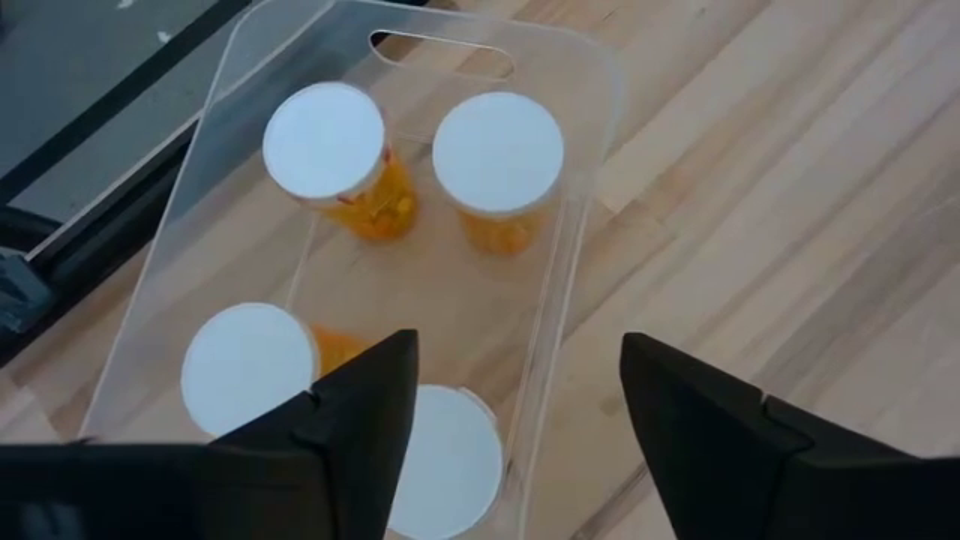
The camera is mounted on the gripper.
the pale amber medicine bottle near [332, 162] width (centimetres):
4.1
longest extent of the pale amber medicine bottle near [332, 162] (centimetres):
6.9
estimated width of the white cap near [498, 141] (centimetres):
4.4
